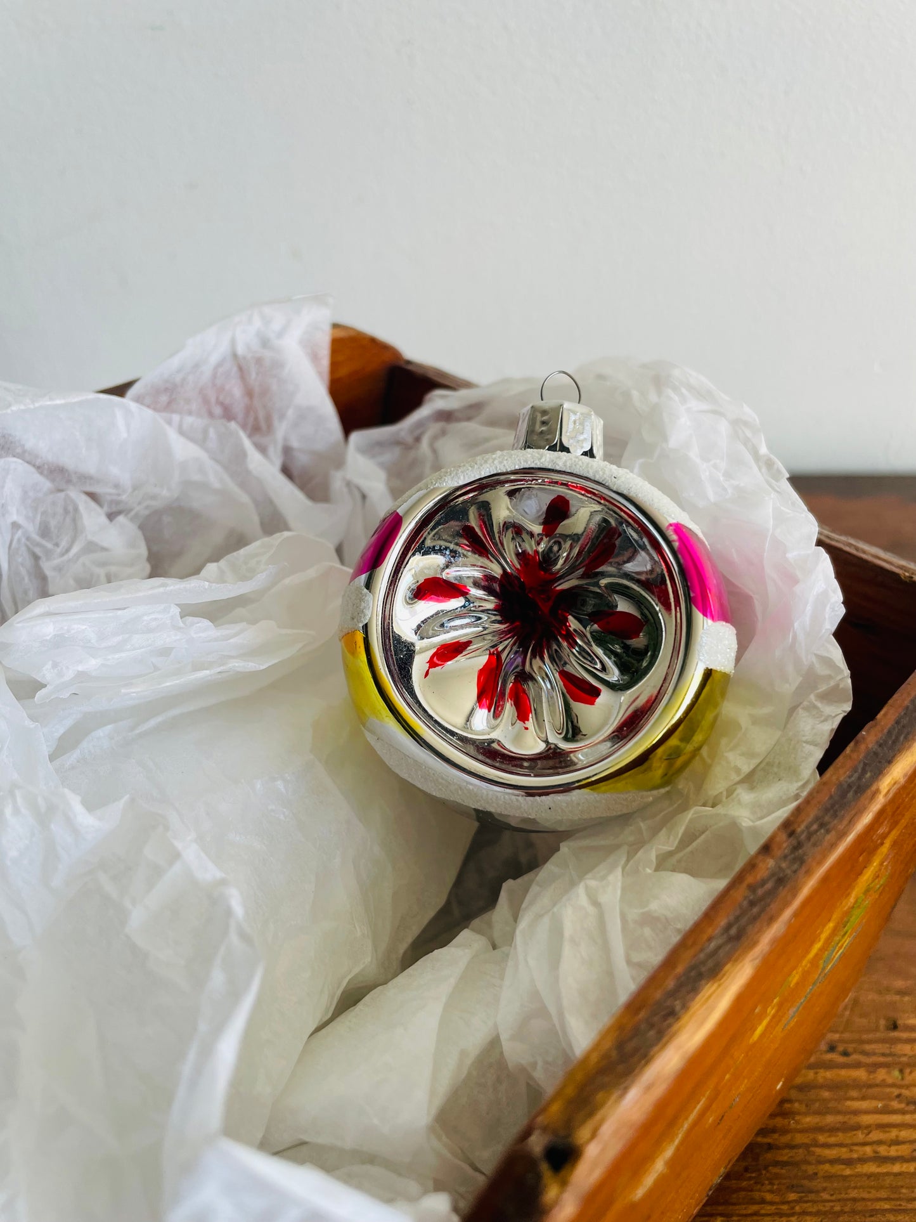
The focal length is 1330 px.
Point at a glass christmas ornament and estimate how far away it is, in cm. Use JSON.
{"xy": [539, 633], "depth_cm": 23.7}
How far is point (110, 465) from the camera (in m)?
0.264
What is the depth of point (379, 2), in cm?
29.1
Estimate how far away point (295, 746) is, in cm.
23.3
